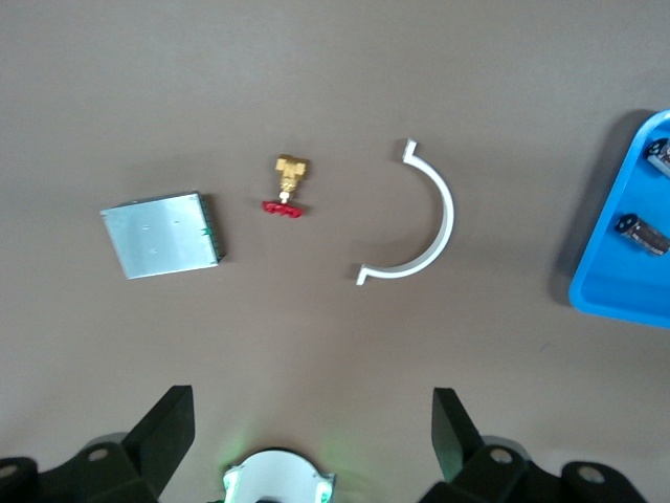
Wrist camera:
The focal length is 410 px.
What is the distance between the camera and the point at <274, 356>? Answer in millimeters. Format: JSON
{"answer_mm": 628}
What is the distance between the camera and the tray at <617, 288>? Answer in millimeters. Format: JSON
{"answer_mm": 558}
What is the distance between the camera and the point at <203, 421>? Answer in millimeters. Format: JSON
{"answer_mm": 681}
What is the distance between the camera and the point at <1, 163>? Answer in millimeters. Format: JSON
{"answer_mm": 537}
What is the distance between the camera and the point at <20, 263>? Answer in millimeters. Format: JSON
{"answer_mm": 589}
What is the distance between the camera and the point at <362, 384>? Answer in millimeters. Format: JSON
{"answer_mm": 639}
